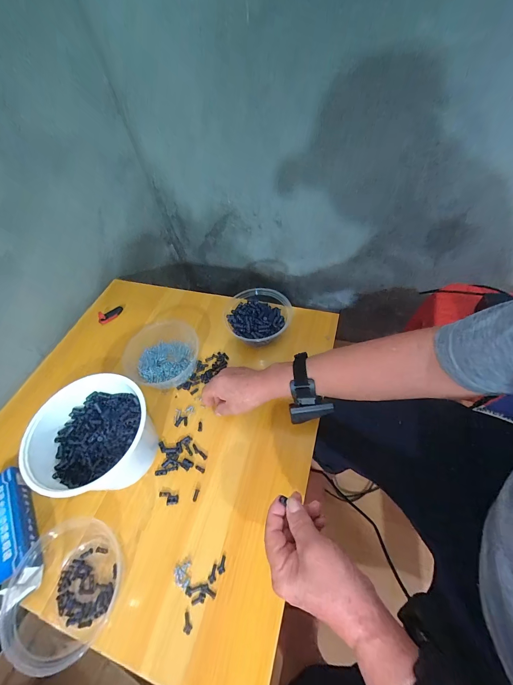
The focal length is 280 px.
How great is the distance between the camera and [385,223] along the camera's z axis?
709mm

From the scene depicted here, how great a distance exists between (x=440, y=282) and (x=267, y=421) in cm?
76.4

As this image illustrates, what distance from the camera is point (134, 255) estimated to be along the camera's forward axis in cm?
83.1

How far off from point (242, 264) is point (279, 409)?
2.116 ft

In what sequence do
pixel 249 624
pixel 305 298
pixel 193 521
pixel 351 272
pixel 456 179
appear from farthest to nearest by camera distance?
pixel 305 298
pixel 351 272
pixel 456 179
pixel 193 521
pixel 249 624

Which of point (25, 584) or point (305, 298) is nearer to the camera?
point (25, 584)

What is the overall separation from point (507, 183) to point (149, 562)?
1010 mm

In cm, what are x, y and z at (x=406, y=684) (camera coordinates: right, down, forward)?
(11.2, 25.6, 21.1)

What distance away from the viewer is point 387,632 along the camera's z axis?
0.762 feet

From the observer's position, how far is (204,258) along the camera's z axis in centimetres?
98.7

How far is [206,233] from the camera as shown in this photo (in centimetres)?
91.5

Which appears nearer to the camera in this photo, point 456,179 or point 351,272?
point 456,179

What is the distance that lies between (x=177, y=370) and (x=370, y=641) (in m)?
0.440

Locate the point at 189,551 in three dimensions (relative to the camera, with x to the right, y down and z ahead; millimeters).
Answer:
(-92, 287, 387)

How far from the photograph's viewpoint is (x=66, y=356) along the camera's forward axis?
0.616 m

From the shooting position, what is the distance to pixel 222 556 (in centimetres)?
38.3

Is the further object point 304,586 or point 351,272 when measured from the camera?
point 351,272

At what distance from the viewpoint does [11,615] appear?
1.120 feet

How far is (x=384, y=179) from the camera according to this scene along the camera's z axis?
1.949 ft

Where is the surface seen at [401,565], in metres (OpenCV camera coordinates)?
(0.391, 0.599, 0.756)

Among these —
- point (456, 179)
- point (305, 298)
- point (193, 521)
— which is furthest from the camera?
point (305, 298)

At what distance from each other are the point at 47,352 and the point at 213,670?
62.7cm

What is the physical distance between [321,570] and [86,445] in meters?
0.355
